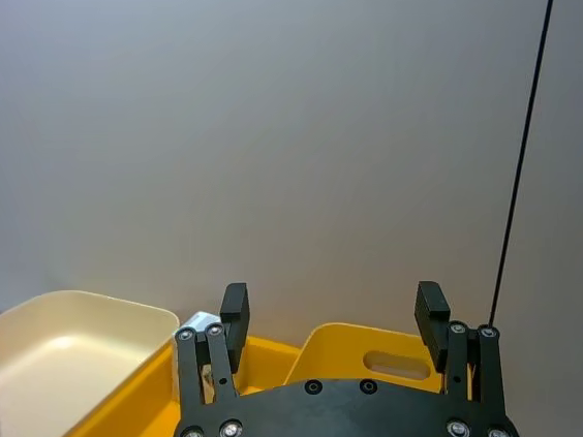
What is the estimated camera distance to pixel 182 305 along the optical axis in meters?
0.581

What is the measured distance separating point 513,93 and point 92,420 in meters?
0.512

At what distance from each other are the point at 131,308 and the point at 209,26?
405mm

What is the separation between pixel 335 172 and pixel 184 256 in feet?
0.796

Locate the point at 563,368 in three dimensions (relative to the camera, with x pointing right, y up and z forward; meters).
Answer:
(0.293, -0.162, 0.424)

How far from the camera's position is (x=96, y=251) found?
60.7 cm

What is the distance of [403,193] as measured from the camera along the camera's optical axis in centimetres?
43.0

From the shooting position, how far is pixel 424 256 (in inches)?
17.41

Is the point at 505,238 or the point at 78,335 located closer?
the point at 505,238

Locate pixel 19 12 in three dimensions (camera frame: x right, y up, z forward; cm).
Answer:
(-35.0, 26.5, 52.9)

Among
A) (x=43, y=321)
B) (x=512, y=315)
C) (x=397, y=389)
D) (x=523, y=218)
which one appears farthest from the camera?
(x=43, y=321)

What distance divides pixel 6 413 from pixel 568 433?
657 mm

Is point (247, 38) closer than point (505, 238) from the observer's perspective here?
No

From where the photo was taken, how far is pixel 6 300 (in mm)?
711

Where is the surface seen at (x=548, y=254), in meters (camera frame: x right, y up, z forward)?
(0.259, -0.037, 0.397)

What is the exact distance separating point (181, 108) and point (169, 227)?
159 mm

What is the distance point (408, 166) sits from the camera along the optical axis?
42.0 cm

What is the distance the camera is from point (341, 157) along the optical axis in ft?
1.449

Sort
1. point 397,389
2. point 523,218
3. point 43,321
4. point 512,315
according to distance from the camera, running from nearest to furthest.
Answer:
point 397,389 < point 523,218 < point 512,315 < point 43,321

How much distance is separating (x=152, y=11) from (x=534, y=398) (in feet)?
2.028

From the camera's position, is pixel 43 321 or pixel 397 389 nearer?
pixel 397 389

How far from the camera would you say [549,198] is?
1.254 feet

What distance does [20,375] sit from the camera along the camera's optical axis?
0.567m
